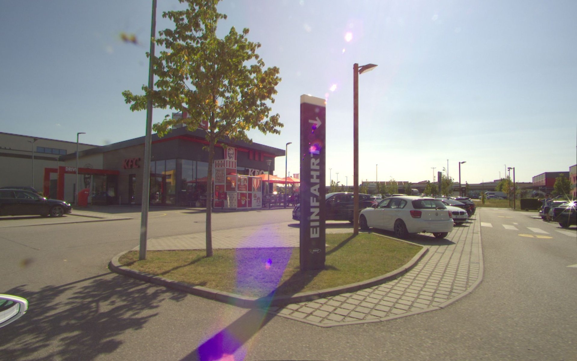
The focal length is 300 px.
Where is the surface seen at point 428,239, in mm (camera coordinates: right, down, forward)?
(4837, 1784, 10214)

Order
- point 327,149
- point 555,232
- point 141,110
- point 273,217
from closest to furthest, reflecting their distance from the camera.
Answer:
point 327,149, point 141,110, point 555,232, point 273,217

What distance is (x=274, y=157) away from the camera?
3750 cm

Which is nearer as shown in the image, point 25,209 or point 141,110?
point 141,110

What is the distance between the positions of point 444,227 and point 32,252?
1144 cm

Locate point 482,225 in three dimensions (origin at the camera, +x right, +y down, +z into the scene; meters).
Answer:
(10.54, 2.07, 16.06)

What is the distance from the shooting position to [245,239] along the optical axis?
953 cm

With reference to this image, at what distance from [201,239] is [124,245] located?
7.13ft

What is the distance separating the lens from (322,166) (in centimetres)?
540

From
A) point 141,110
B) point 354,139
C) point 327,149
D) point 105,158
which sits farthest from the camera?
point 105,158

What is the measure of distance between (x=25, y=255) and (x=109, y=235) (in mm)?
3097

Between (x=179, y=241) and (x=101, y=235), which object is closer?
(x=179, y=241)

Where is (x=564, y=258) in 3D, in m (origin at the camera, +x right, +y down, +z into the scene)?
(6.93, 1.75, 7.42)

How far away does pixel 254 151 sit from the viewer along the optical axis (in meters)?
34.2

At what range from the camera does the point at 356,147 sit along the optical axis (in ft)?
34.2

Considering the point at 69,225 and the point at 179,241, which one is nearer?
the point at 179,241

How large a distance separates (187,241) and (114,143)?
89.2 feet

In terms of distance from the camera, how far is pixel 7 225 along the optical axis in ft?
36.8

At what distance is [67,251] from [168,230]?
4.08 metres

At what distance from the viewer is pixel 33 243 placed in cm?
814

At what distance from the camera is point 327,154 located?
5510 millimetres

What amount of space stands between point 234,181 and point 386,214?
45.0 ft

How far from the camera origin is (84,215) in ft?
54.4
